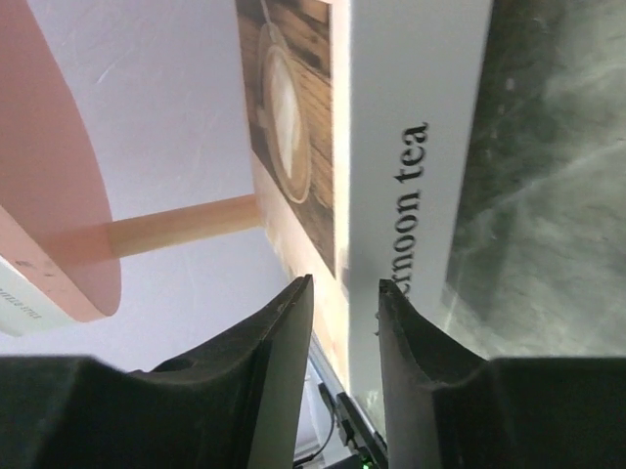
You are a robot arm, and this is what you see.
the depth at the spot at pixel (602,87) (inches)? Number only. 4.5
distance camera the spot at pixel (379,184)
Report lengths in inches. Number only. 5.2
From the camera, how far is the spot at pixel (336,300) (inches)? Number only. 6.6
